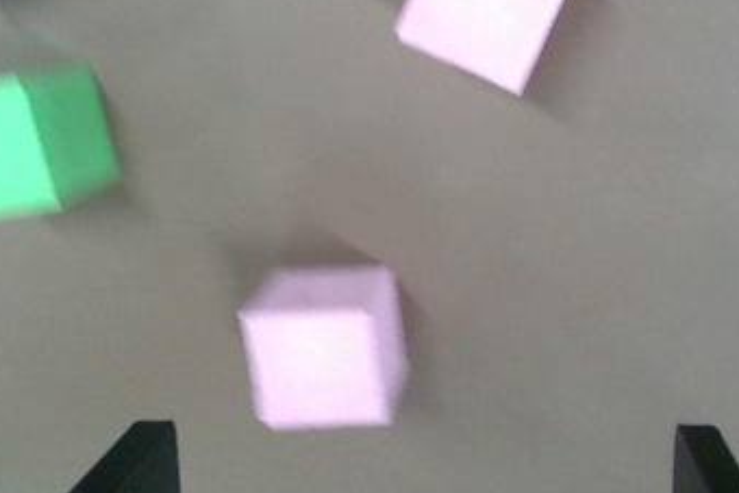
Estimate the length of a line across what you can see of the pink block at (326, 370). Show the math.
True size ≈ 8.4 cm
Opposite edges: (316, 269), (332, 426)
Size in the image = sqrt((332 - 316)^2 + (426 - 269)^2) = 158 px
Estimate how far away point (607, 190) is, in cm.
43.9
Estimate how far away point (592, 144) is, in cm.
43.5
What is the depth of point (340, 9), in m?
0.432
